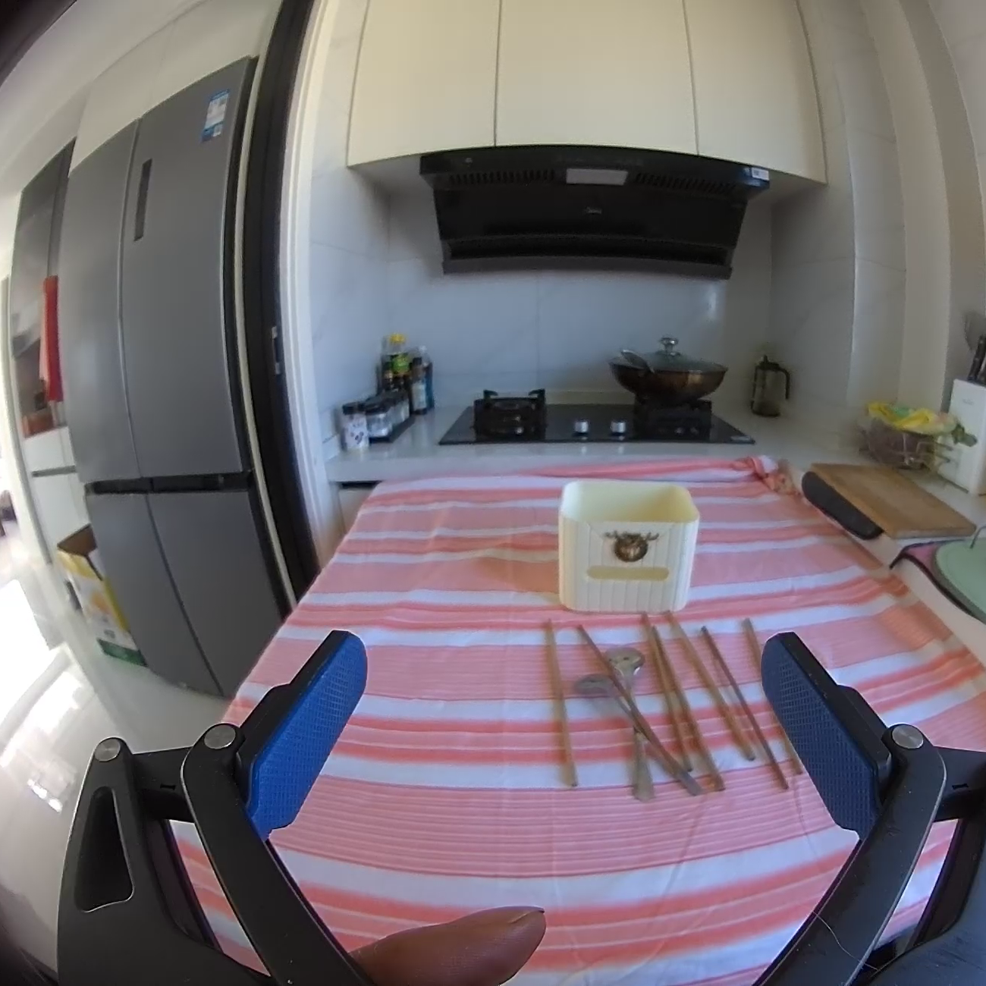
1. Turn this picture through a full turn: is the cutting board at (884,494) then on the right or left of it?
Right
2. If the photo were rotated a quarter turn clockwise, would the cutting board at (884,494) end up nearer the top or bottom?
Bottom
